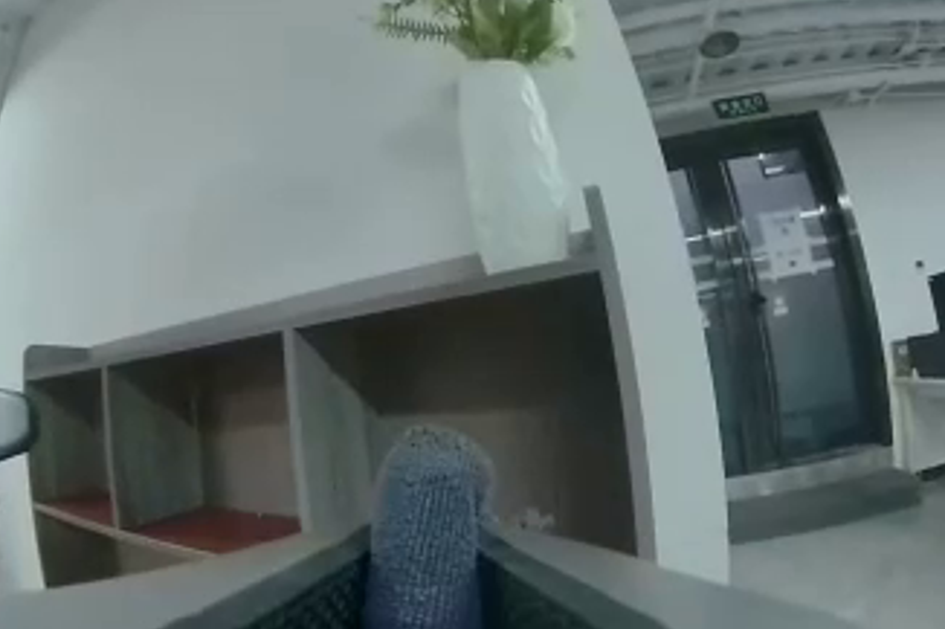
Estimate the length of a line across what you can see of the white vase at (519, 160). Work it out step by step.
Physical size ≈ 6.8 cm
Edge pixels: (465, 169), (557, 154)
Size in the image = √((557 − 465)² + (169 − 154)²) = 93 px
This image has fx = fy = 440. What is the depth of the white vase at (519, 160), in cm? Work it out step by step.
Depth = focal length × physical size ÷ size in the image = 440 × 6.8 ÷ 93 = 32.2 cm
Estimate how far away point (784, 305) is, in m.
2.385
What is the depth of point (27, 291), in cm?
82.7
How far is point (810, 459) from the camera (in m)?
2.204
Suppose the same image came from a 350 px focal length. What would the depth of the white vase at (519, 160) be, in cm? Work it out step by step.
Depth = focal length × physical size ÷ size in the image = 350 × 6.8 ÷ 93 = 25.6 cm
